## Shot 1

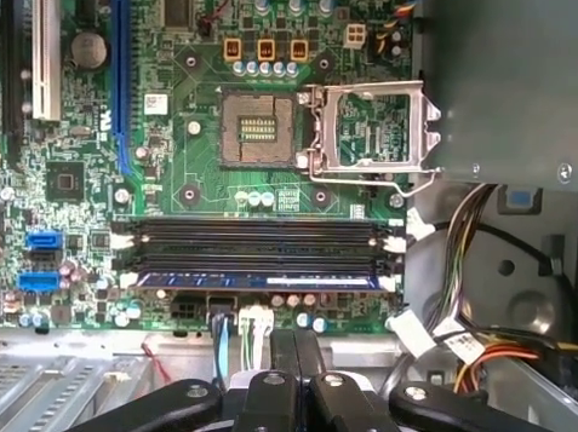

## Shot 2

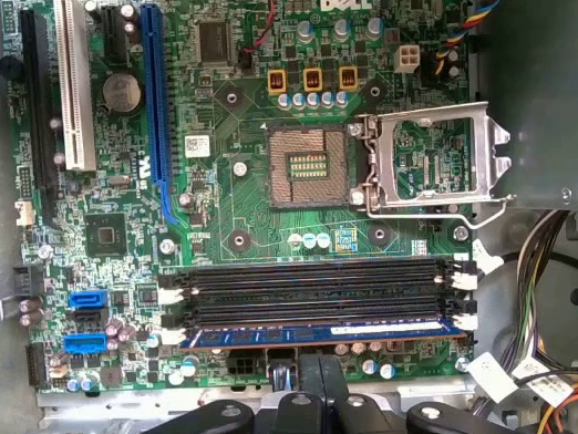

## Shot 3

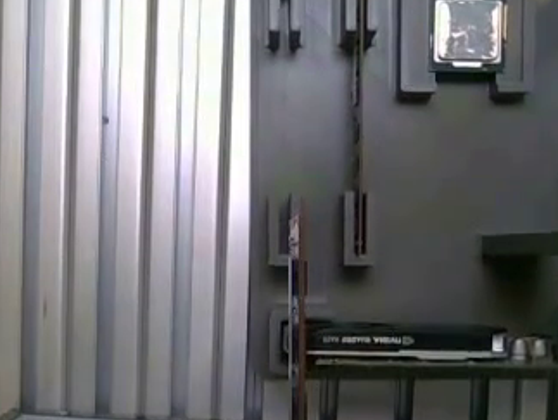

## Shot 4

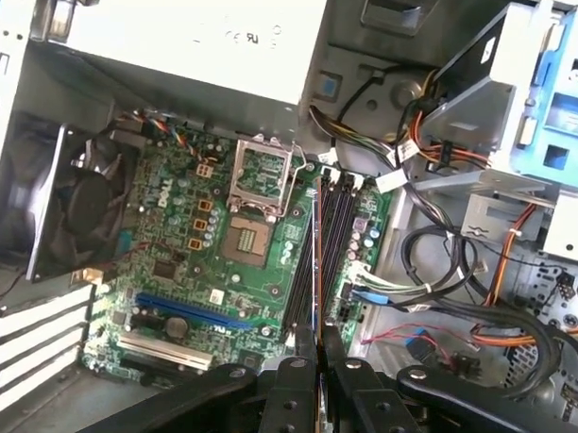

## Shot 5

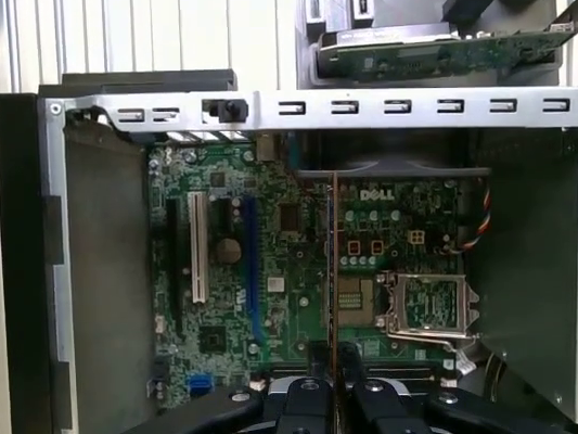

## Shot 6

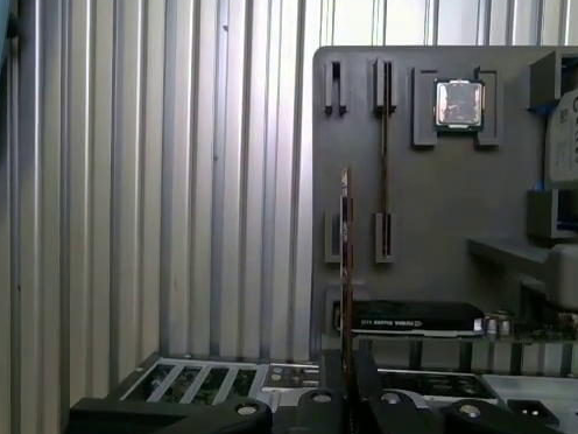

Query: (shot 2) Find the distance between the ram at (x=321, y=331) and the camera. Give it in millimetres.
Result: 216 millimetres
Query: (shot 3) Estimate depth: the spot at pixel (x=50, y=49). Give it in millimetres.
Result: 352 millimetres
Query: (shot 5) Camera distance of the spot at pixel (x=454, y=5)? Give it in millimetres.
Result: 311 millimetres
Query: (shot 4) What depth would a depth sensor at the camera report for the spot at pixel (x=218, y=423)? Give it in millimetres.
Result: 98 millimetres
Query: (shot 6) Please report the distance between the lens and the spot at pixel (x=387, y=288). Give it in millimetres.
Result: 342 millimetres
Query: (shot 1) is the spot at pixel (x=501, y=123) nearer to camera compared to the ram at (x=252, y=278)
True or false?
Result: true
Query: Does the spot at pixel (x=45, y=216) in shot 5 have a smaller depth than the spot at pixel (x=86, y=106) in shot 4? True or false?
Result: true
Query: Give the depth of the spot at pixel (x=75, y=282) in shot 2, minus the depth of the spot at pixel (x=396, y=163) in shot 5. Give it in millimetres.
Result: 43 millimetres
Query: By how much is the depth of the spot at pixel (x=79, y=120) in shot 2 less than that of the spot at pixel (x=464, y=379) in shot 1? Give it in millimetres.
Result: 56 millimetres
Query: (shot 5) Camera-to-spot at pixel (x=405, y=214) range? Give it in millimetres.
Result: 335 millimetres
